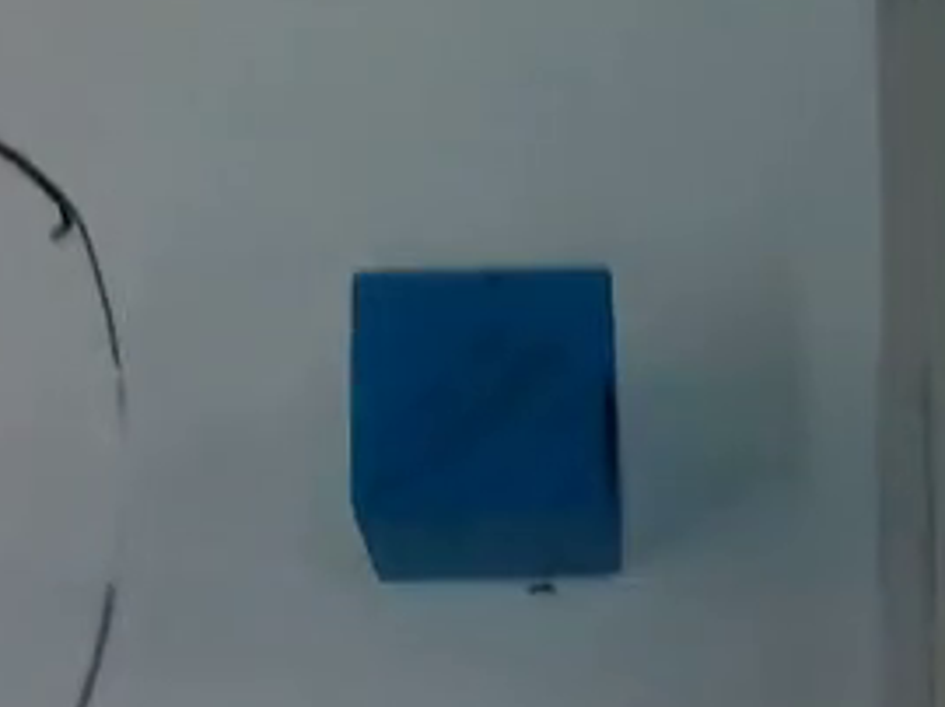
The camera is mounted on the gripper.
<question>In the real world, how wide is the blue cube? In cm, please.</question>
<answer>The physical width of the blue cube comes out to 4.8 cm.</answer>
<question>Along the viewing direction, how far away is the blue cube? In cm, please.</question>
<answer>In this image, the depth of the blue cube is roughly 38.8 cm.</answer>
